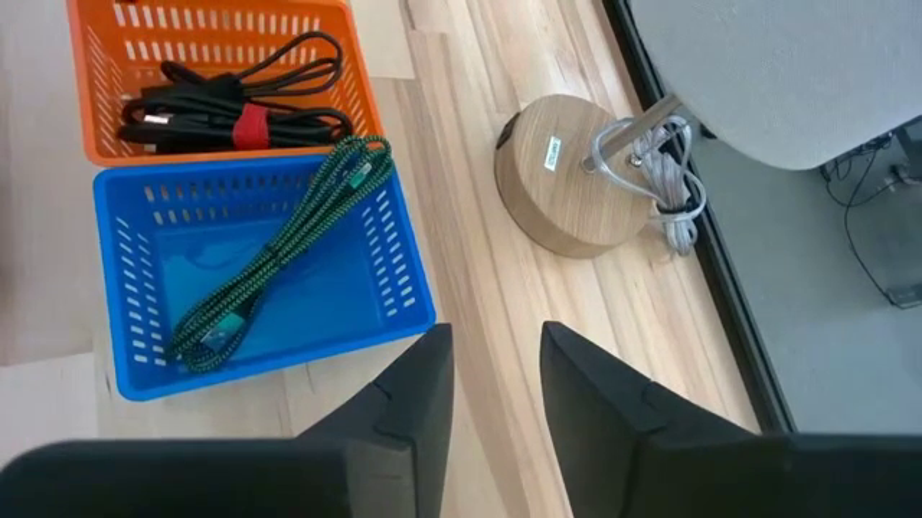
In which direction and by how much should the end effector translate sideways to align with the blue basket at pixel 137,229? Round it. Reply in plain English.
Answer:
Approximately 7 inches to the left.
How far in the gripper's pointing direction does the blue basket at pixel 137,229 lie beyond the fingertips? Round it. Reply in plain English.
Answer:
Something like 6 inches.
